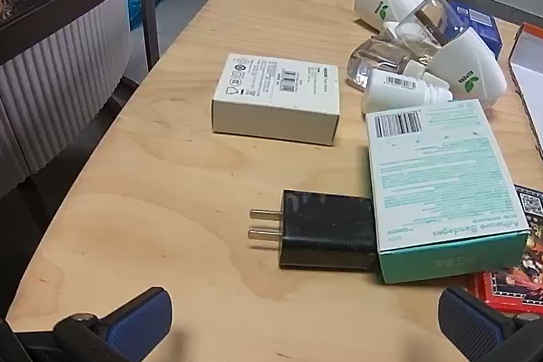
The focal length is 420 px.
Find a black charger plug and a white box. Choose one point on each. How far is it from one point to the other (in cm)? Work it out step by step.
Black charger plug: at (324, 229), depth ≈ 19.0 cm
White box: at (277, 98), depth ≈ 23.9 cm
Difference in the image plane ≈ 7.7 cm
Depth difference = 23.9 - 19.0 = 4.9 cm
Total distance = √(difference in the image plane² + depth difference²) = √(7.7² + 4.9²) = 9.1 cm
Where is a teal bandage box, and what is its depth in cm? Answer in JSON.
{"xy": [442, 189], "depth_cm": 19.0}
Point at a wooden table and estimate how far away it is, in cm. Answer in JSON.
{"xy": [175, 162], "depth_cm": 23.1}
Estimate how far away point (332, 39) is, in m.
0.351
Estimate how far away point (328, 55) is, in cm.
33.1
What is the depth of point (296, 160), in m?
0.244
